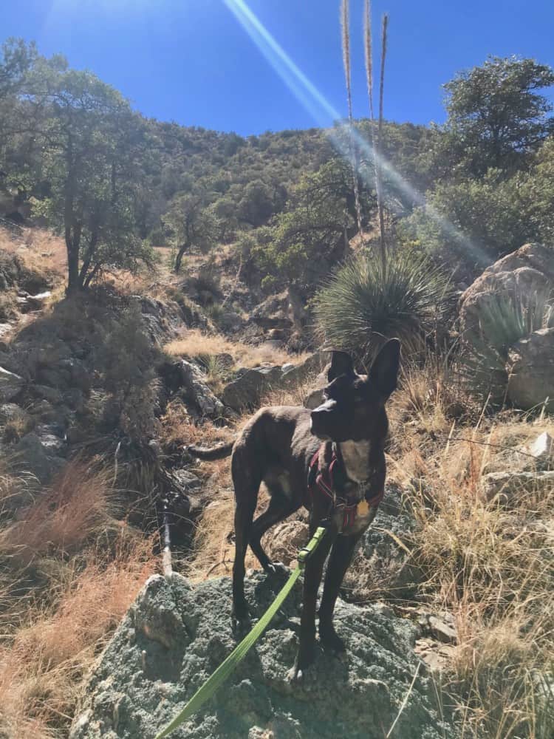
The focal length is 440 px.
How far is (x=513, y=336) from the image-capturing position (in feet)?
17.9

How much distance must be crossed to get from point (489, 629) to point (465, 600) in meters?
0.28

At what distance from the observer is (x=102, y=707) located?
246cm

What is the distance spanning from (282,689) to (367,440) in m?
1.40

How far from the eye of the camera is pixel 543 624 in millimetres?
2613

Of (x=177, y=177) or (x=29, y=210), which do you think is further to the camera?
(x=177, y=177)

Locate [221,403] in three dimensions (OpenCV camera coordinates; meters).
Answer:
(-1.26, 0.77, 10.06)

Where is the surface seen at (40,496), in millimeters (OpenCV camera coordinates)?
(-3131, 1685, 5832)

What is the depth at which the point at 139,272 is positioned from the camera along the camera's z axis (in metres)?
16.7

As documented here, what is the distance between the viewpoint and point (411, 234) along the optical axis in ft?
38.7

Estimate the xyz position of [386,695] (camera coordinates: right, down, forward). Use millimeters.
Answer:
(563, 1670, 2264)

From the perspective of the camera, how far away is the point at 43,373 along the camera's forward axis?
926 cm

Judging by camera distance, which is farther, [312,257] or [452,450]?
[312,257]

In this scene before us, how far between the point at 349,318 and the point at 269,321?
429 inches

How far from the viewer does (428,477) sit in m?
4.29

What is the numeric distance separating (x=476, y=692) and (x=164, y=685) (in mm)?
1684

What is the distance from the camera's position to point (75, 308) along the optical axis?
492 inches

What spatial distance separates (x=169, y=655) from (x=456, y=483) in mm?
2779

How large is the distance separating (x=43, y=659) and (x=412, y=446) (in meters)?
3.90

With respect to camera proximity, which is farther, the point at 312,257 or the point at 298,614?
the point at 312,257

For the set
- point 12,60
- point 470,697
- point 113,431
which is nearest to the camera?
point 470,697

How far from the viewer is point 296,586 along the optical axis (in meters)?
3.06

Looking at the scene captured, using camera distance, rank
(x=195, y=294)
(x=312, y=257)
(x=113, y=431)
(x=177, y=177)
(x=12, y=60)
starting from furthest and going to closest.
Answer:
(x=177, y=177), (x=195, y=294), (x=312, y=257), (x=12, y=60), (x=113, y=431)
